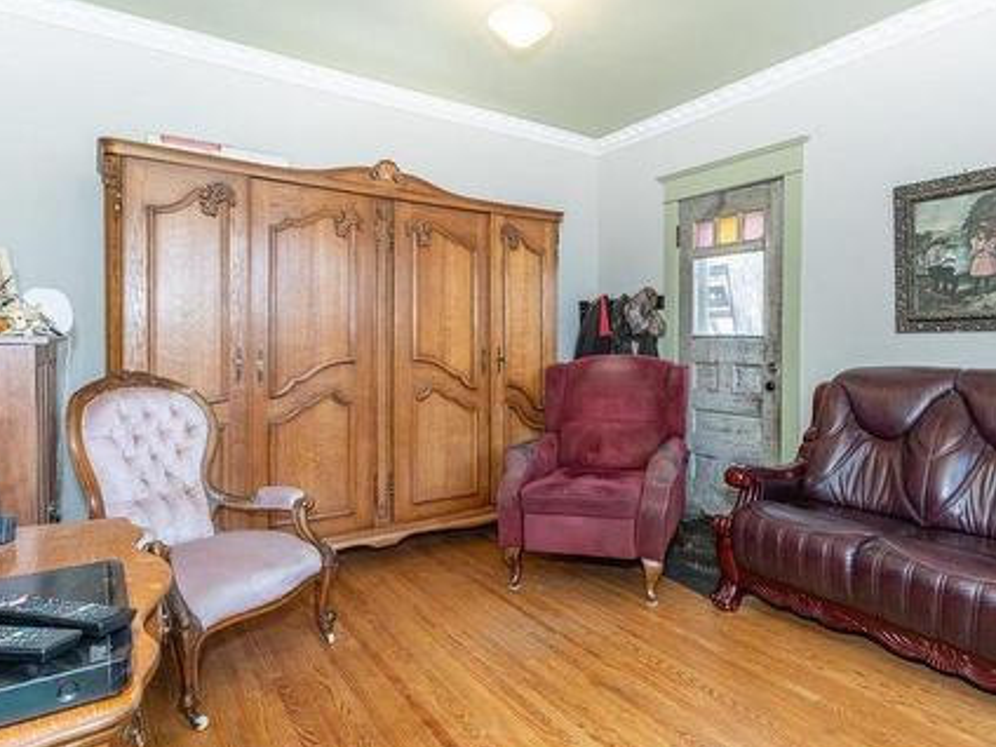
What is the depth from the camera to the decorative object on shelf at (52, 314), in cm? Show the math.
Edges: (26, 289), (71, 335)
Actual size parallel to the image plane ≈ 26.6 cm
Size in pixels = √((71 - 26)² + (335 - 289)²) = 64 px
Focal length ≈ 640 px
Distance = focal length · actual size / size in pixels = 640 · 26.6 / 64 = 266.0 cm
